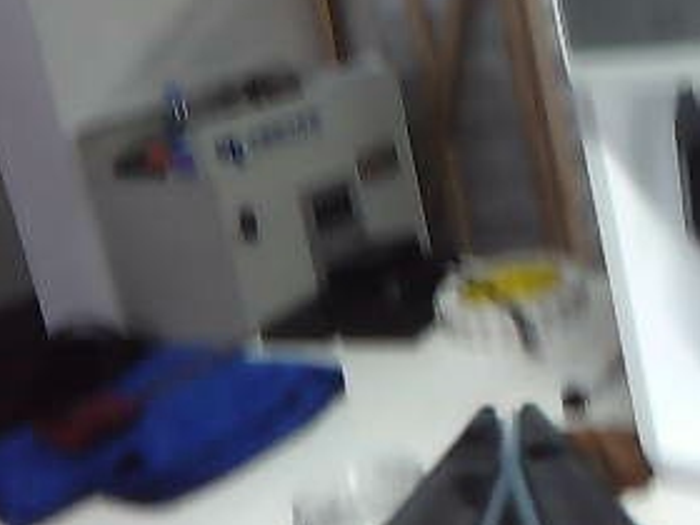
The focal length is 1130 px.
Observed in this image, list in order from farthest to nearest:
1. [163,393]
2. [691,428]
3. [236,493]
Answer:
[163,393]
[236,493]
[691,428]

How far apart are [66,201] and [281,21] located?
0.610 metres

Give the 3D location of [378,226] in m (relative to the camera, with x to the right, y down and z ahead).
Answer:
(0.062, -0.078, 2.480)

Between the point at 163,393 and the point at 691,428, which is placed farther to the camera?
the point at 163,393

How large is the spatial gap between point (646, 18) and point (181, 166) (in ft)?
5.589

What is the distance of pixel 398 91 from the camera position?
2412 millimetres

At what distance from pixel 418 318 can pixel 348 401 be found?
0.119 meters

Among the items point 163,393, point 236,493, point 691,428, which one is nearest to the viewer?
point 691,428

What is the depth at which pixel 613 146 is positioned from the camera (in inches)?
21.34

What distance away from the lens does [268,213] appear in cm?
217.8

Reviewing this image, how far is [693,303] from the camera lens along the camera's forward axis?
1.895 feet

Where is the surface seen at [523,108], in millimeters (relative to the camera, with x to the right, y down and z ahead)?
(403, -357, 2612)

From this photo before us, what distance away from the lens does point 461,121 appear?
2772 mm

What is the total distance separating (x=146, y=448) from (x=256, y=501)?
79 millimetres

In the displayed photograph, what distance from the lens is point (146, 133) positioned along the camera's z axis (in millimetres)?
2378

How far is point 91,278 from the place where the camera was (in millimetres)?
2512

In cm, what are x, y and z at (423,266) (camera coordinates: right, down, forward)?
(6.1, 0.3, 94.6)

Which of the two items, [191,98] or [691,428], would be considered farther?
[191,98]

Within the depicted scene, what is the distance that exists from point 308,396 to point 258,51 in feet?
6.122

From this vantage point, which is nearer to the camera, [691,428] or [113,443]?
[691,428]

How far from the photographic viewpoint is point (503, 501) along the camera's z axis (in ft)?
0.284

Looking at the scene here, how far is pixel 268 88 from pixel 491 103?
599mm

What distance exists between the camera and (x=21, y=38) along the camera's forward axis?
2309 mm
